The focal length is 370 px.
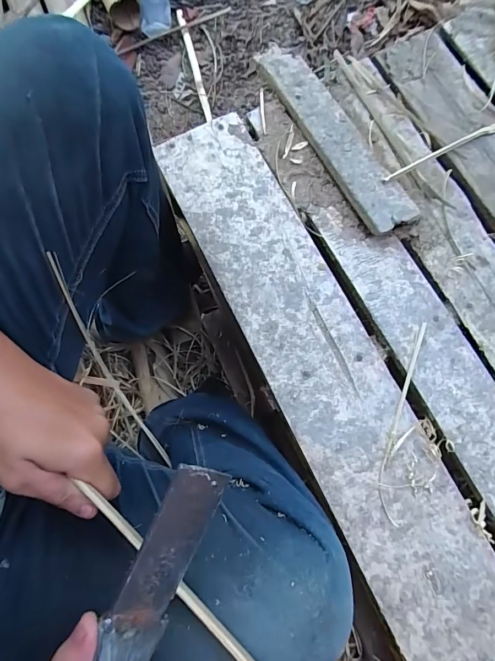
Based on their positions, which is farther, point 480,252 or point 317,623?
point 480,252

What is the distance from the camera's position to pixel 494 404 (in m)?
0.373

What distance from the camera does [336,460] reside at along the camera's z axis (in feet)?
1.179

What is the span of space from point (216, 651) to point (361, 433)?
0.734ft

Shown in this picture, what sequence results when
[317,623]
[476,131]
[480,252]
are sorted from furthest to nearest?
1. [476,131]
2. [480,252]
3. [317,623]

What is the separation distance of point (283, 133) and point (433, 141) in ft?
0.607

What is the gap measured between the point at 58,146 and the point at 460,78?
0.506 m

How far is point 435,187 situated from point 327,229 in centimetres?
13.6

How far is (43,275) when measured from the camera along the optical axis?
323 millimetres

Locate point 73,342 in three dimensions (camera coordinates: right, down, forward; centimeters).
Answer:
(-18.4, 1.4, 38.3)

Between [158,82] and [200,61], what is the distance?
0.113 m

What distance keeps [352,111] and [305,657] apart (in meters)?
0.554

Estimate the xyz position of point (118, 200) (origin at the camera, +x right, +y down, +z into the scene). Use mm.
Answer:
(-115, -113, 328)

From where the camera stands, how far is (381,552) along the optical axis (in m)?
0.336

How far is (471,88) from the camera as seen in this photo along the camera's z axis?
19.19 inches

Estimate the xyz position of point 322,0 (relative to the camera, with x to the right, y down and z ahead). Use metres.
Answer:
(0.182, -0.807, 0.949)

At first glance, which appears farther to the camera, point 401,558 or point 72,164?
point 401,558

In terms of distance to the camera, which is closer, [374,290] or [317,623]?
[317,623]

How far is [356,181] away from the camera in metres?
0.431

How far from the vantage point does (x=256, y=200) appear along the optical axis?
44.4 centimetres

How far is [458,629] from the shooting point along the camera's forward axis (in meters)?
0.318

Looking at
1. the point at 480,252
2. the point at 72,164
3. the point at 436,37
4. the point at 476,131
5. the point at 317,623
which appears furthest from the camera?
the point at 436,37

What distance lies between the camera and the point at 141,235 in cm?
40.1
